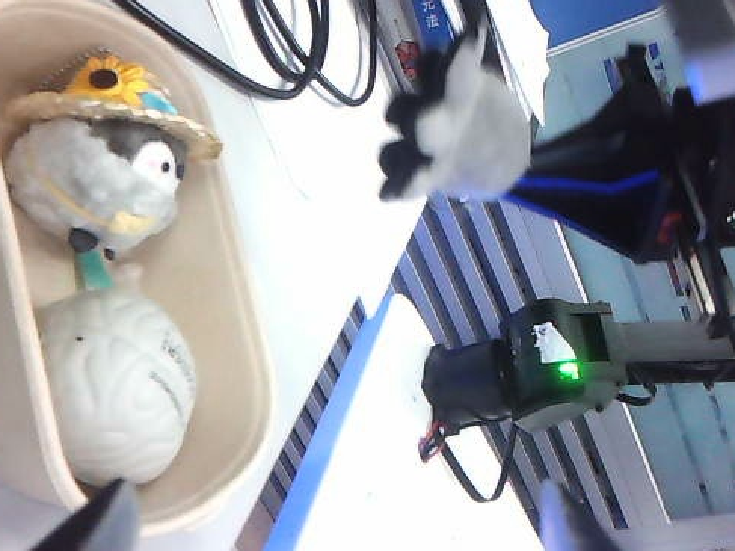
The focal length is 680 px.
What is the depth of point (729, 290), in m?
0.287
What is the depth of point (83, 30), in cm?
25.9
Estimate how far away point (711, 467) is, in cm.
120.3
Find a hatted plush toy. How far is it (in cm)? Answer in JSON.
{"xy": [95, 162], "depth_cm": 23.1}
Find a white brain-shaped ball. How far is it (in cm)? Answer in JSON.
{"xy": [115, 384], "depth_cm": 21.8}
